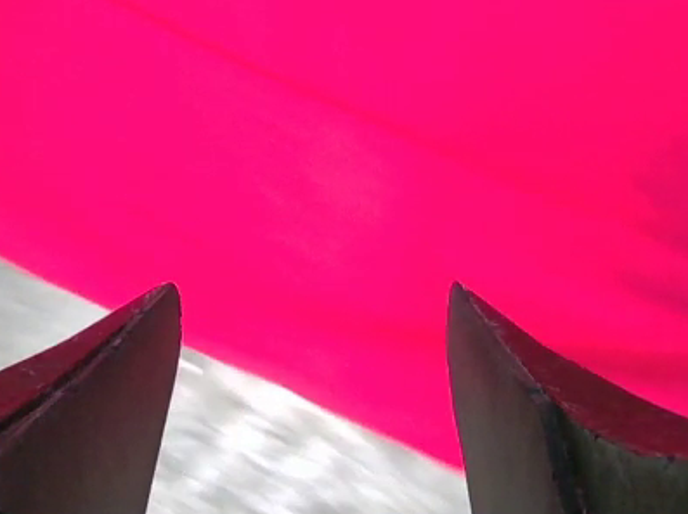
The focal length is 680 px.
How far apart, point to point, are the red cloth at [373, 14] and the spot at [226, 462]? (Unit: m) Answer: about 0.193 m
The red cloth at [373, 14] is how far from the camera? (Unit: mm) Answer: about 233 mm
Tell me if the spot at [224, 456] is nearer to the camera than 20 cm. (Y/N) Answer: N
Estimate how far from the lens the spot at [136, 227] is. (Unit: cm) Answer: about 27.3 cm
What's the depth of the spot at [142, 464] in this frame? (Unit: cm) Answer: about 12.4 cm
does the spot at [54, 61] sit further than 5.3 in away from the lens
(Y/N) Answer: Y
